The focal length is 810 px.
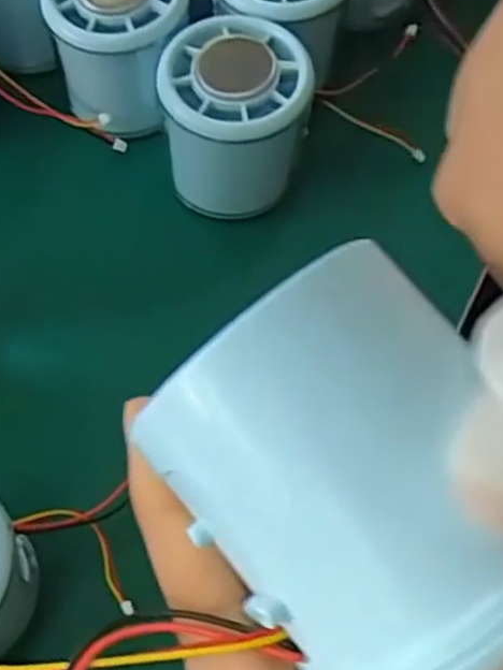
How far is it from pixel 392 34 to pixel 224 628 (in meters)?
0.342

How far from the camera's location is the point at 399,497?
10.3cm

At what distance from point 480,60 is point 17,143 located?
25.5 cm

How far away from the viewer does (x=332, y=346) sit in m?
0.109

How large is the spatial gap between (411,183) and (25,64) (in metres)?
0.180

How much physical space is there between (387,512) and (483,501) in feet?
0.040

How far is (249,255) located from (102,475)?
115mm

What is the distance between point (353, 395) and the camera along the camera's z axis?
10.8cm

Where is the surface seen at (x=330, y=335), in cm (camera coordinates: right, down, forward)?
(1.0, 0.0, 10.9)

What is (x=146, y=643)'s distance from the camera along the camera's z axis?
0.401 ft

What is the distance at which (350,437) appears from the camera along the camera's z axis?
0.106 meters

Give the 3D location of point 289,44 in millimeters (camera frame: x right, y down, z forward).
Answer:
(14, -109, 315)

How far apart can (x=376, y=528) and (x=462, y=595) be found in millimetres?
13

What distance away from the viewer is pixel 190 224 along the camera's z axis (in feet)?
1.175

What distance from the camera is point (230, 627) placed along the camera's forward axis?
0.401 ft

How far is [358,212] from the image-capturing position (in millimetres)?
362

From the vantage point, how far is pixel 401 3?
0.385 meters

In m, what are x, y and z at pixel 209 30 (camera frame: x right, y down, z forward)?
(-0.017, -0.116, 0.316)
